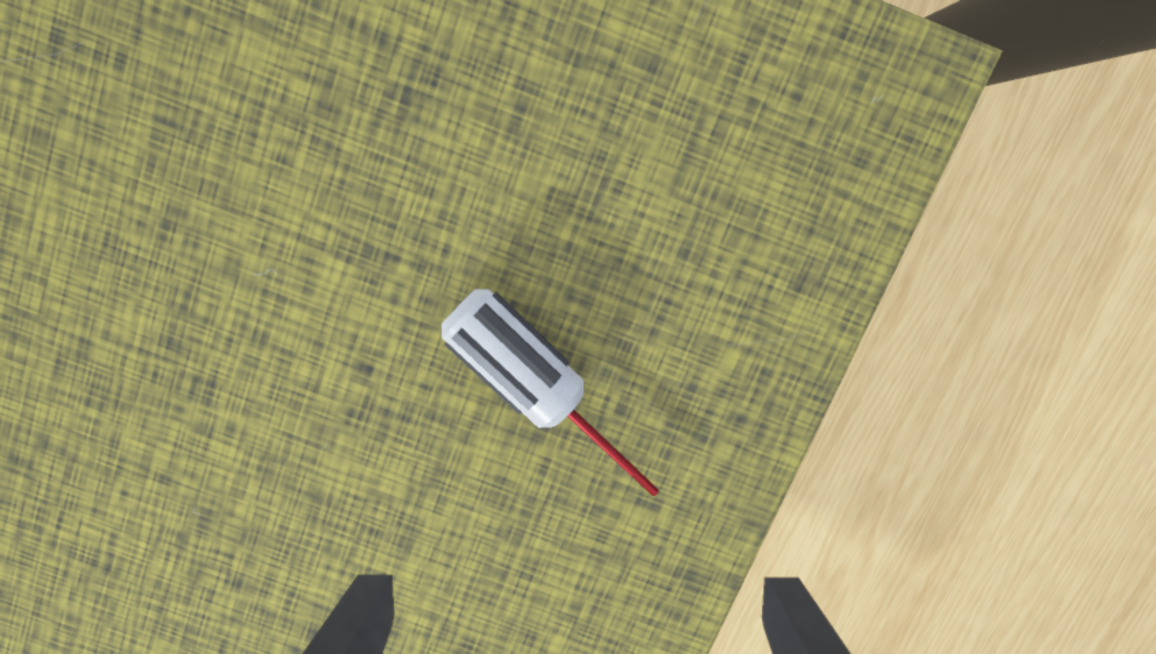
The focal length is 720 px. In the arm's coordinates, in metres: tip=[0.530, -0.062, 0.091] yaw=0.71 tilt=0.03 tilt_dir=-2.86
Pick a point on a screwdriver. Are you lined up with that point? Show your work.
Screwdriver: pixel (522, 367)
Going straight down, the gripper lands at: (588, 388)
Error right in the picture ≈ -0.019 m
Error up in the picture ≈ 0.013 m
Picture right, in the arm's axes = (cos(yaw), sin(yaw)) = (cos(0.71), sin(0.71)) = (0.758, 0.652)
Picture up, in the arm's axes = (-sin(yaw), cos(yaw)) = (-0.652, 0.758)
Move = error right × picture right + error up × picture up = -0.019 × (0.758, 0.652) + 0.013 × (-0.652, 0.758) = (-0.023, -0.003) m
New position = tip + move = (0.530, -0.062) + (-0.023, -0.003) = (0.507, -0.065) m
Distance to move = √((-0.023)² + (-0.003)²) = 0.023 m
Lined up (within 0.02 m)? 0.023 ≥ 0.02, so no
